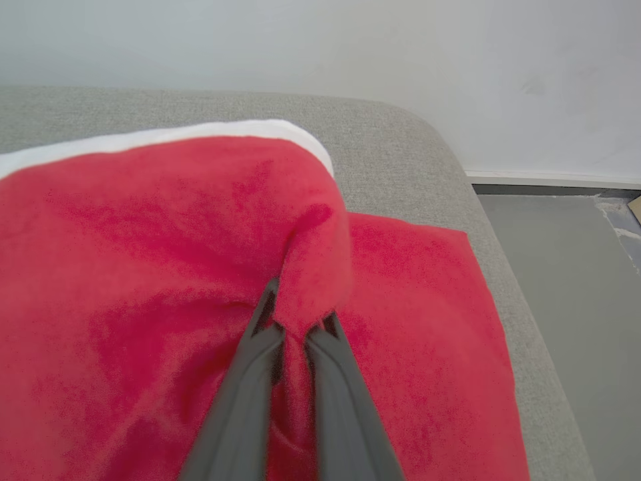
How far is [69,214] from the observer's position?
0.437ft

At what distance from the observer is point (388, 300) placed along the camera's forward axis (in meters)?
0.191

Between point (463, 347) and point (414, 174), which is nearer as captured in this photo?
point (463, 347)

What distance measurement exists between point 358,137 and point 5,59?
0.422 m

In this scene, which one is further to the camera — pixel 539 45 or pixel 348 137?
pixel 539 45

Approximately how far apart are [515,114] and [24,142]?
2.243 feet

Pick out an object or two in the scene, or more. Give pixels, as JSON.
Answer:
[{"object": "red garment", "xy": [71, 281]}]

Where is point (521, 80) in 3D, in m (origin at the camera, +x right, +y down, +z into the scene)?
(0.317, -0.252, 0.535)

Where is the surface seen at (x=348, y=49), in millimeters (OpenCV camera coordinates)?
(36, -245, 428)

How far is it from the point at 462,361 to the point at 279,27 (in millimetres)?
397

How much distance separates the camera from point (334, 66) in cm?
44.5

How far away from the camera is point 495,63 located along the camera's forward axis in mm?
494

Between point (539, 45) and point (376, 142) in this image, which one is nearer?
point (376, 142)

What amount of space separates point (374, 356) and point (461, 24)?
1.477 feet

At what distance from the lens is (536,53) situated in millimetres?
493

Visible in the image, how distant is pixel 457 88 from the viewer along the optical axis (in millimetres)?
523

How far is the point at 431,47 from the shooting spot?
0.448 m

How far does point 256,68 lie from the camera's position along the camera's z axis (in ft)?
1.393
